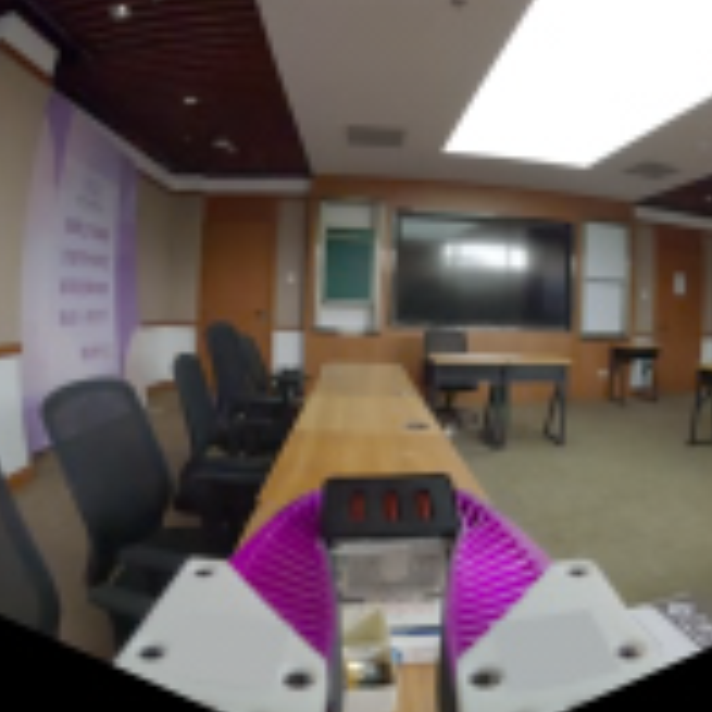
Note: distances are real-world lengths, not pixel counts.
The vector from point (73, 24) to point (633, 470) has a length of four hundred sixty-nine centimetres.
The vector from point (616, 491) to point (665, 578) has a length of one hundred fourteen centimetres.
The vector from point (491, 138) to point (160, 100) has a length of two hundred seventy-seven centimetres.
Of point (73, 24) and point (535, 399), the one sitting further away is point (535, 399).
Point (633, 470) sits three hundred two centimetres from the camera.
For point (616, 491) versus point (665, 578), the deeper object is point (616, 491).
Between point (160, 100) and point (491, 138), the more distant from the lens is point (491, 138).
